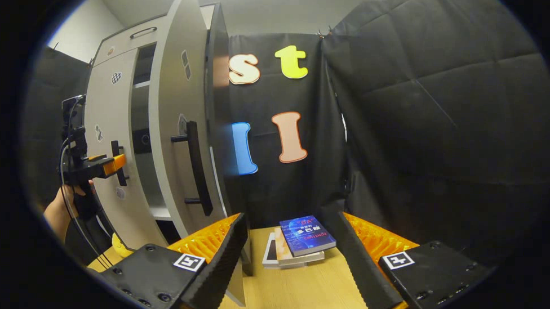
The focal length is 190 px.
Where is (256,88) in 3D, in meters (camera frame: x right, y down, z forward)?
(-0.118, -0.450, 1.038)

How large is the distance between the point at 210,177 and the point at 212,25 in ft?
1.642

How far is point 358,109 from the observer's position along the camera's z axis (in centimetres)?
81.1

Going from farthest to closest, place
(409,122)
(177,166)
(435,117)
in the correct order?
1. (409,122)
2. (435,117)
3. (177,166)

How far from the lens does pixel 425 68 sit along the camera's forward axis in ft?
1.158

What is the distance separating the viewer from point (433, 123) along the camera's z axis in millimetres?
396

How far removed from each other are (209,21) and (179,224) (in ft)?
1.984

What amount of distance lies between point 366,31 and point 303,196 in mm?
1087

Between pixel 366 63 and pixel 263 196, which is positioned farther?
pixel 263 196

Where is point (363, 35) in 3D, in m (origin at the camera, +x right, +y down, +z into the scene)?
(0.395, -0.618, 0.592)

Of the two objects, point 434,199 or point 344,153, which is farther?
point 344,153

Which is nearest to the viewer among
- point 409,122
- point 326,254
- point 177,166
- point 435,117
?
point 177,166

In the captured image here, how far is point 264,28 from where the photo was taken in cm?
103.5

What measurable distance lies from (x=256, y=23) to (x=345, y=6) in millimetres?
782

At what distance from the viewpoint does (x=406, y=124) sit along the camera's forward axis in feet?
1.708

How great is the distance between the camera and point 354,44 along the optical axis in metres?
0.680

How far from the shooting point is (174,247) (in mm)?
87

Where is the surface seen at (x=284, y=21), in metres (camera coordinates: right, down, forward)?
(0.047, -1.141, 1.038)

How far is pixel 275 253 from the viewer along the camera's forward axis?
651 mm

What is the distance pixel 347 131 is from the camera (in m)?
0.981

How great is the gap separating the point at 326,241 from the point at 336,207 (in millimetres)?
504

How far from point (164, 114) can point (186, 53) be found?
0.547ft

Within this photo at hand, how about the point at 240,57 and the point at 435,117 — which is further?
the point at 240,57
